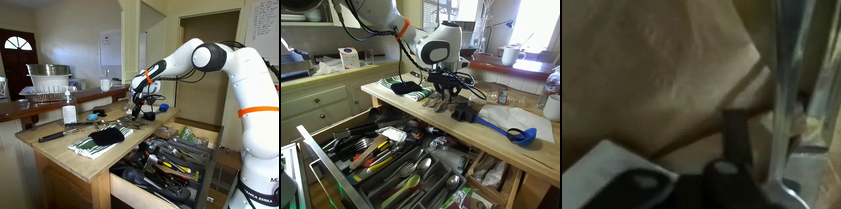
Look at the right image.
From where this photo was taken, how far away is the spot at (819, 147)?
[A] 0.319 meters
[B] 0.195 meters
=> [B]
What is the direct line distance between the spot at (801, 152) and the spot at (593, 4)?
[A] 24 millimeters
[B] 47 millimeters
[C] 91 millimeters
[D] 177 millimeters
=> [C]
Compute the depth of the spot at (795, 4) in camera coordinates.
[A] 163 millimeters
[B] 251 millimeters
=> [A]
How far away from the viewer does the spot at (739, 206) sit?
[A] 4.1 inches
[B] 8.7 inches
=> [A]
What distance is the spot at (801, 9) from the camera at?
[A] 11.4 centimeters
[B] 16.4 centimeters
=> [B]
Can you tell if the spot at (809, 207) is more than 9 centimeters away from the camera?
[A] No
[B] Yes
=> [B]
